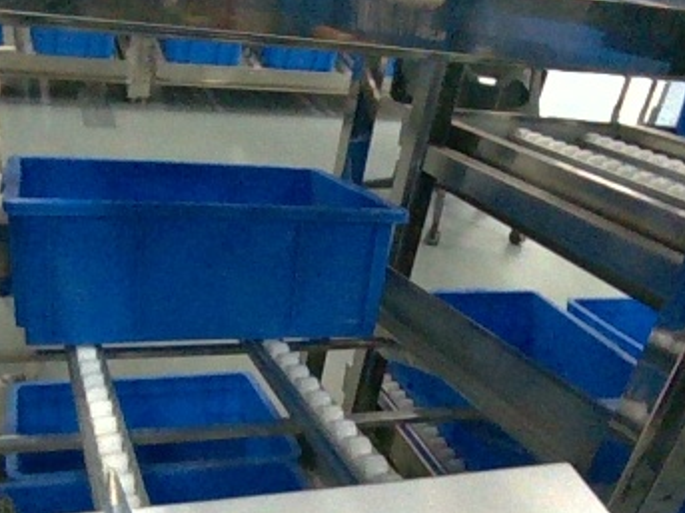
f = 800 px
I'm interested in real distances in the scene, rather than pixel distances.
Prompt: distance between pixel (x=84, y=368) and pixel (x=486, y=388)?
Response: 455 millimetres

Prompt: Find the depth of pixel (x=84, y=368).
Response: 839 millimetres

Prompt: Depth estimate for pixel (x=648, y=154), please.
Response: 1365 millimetres

